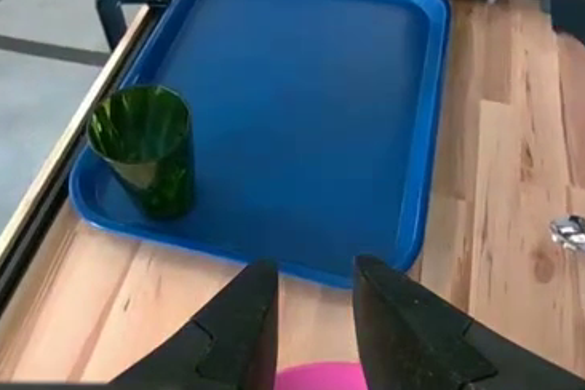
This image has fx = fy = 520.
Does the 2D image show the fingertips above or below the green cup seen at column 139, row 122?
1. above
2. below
2

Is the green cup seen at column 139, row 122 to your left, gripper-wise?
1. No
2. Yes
2

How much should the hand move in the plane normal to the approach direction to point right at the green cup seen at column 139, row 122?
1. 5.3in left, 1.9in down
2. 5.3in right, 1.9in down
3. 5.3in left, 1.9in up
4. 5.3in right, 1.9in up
1

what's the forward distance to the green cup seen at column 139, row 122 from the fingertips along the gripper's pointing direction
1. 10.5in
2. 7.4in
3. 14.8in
3

